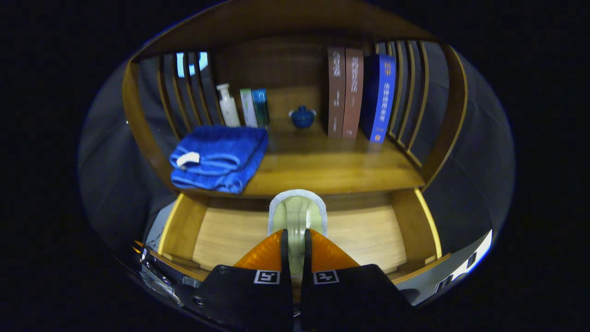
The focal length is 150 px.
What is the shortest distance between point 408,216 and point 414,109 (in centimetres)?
26.3

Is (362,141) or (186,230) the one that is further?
(362,141)

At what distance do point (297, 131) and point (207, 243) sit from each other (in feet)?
1.333

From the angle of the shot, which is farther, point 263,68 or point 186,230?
point 263,68

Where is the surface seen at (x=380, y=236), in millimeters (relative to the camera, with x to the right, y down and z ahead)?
(181, 163, 268)

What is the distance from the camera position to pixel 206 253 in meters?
0.251

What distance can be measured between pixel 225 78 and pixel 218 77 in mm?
29

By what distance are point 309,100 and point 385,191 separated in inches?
14.91

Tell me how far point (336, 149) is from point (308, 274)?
299 millimetres

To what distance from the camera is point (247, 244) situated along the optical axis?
279 millimetres

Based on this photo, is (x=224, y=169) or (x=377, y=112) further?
(x=377, y=112)

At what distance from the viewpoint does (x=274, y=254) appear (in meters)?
0.087

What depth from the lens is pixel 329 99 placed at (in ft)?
0.945

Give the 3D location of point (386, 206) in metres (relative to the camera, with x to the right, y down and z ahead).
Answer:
(0.221, 0.098, 0.324)

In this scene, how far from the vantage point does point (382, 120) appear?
0.291m

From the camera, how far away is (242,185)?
9.09 inches

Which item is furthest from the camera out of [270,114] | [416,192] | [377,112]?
[270,114]

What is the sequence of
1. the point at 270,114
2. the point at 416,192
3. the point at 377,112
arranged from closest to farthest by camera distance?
the point at 416,192 < the point at 377,112 < the point at 270,114

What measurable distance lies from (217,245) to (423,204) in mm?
443

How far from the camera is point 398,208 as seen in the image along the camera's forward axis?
29.1 cm

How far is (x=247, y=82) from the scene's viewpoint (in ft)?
1.254

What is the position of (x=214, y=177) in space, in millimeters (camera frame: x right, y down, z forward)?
(-143, 10, 229)

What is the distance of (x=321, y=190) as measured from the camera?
239 millimetres
